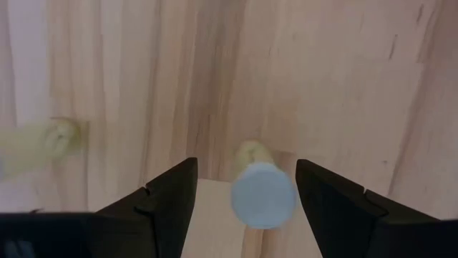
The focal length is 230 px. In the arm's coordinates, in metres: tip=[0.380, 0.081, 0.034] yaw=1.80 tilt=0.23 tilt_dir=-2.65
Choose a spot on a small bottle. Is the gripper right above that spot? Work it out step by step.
Small bottle: at (262, 190)
Where the gripper would land: (252, 171)
Error right in the picture ≈ 0.005 m
Error up in the picture ≈ -0.002 m
Picture right, in the arm's axes = (cos(yaw), sin(yaw)) = (cos(1.80), sin(1.80)) = (-0.227, 0.974)
Picture up, in the arm's axes = (-sin(yaw), cos(yaw)) = (-0.974, -0.227)
Move = error right × picture right + error up × picture up = 0.005 × (-0.227, 0.974) + (-0.002) × (-0.974, -0.227) = (0.001, 0.005) m
Target = tip + move = (0.380, 0.081) + (0.001, 0.005) = (0.381, 0.086) m
Length of the move = √(0.001² + 0.005²) = 0.005 m
Lined up (within 0.02 m)? 0.005 < 0.02, so yes
